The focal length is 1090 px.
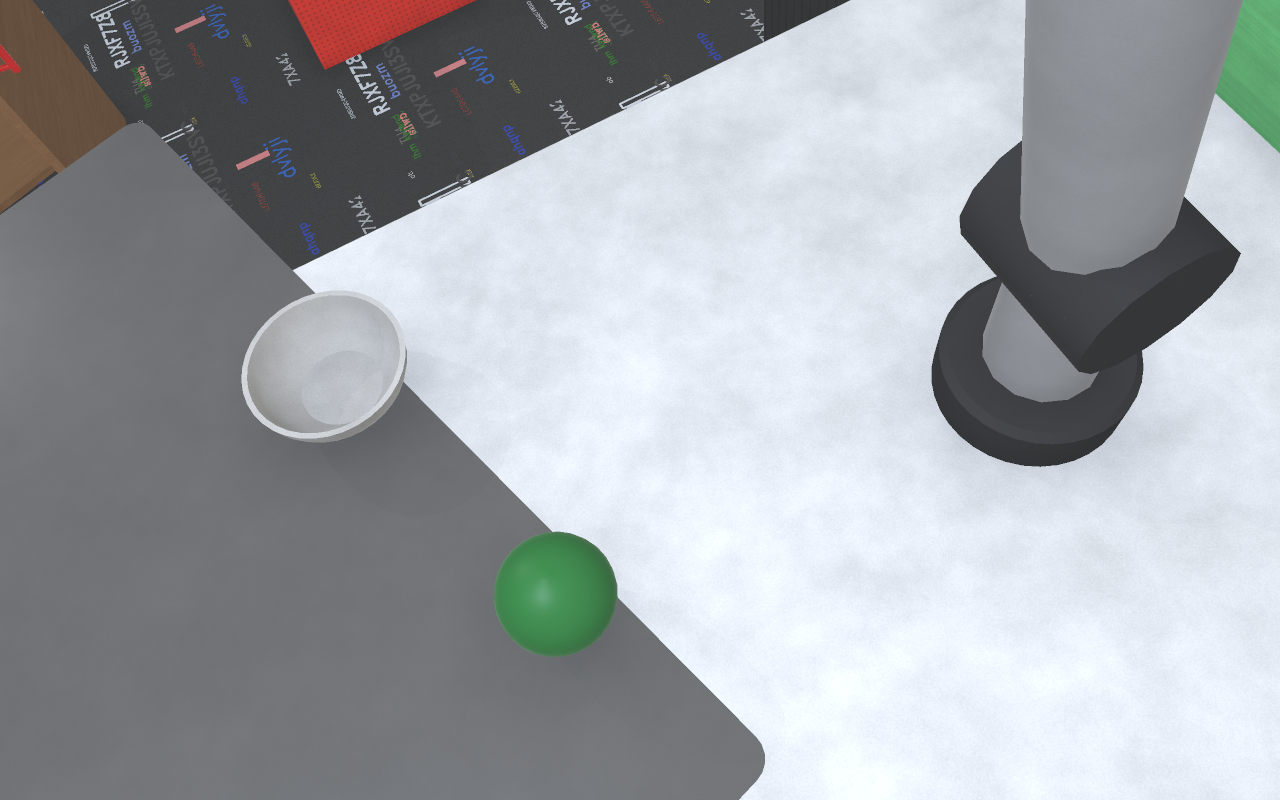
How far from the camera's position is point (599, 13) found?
1.979 meters

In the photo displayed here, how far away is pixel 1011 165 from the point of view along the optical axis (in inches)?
16.83

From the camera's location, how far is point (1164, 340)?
556 millimetres

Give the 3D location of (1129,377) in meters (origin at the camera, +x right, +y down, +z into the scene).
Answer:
(0.230, -0.011, 0.511)

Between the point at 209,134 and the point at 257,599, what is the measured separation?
5.320 ft

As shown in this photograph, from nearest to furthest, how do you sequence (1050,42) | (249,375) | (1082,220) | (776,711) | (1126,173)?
(1050,42) → (1126,173) → (1082,220) → (776,711) → (249,375)

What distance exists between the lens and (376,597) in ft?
1.765

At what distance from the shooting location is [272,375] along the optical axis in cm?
58.2

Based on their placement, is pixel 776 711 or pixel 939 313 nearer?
pixel 776 711

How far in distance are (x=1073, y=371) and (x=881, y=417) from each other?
0.332ft

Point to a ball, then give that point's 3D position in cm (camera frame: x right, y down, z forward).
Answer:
(555,594), at (-3.7, 8.4, 47.2)

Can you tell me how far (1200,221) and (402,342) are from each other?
37.0 cm

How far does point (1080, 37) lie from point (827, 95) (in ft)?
1.219

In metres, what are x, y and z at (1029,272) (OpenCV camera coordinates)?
(0.154, -0.050, 0.428)

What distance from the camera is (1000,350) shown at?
49.9 centimetres

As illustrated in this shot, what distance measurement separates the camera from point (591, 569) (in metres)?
0.482

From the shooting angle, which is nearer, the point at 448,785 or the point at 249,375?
the point at 448,785

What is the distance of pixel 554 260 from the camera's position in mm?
616
